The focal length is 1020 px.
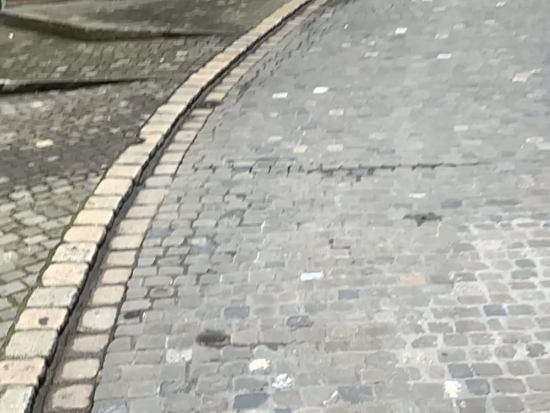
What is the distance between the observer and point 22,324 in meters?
3.62

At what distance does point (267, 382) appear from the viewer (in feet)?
10.6

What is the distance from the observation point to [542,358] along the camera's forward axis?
10.7ft

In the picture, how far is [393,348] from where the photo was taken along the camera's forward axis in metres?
3.40

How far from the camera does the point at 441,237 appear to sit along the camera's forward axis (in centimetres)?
431

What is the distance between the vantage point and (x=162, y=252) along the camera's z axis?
433 centimetres

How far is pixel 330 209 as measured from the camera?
472 cm
